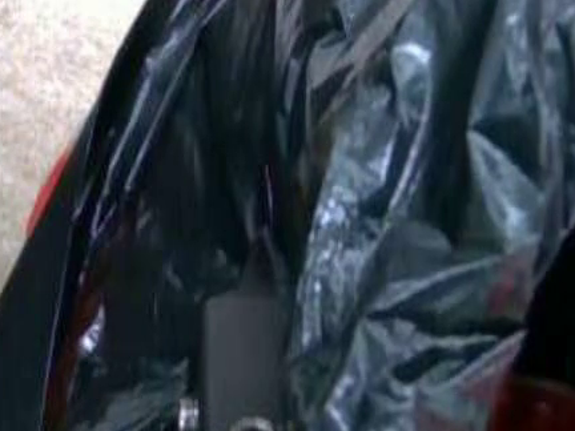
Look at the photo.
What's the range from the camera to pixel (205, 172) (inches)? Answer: ~5 in
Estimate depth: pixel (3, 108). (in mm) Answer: ~454 mm
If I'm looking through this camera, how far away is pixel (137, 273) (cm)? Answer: ~14 cm
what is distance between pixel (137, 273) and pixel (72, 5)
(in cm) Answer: ~43 cm
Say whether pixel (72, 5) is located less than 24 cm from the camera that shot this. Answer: no
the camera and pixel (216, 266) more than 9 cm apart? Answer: yes
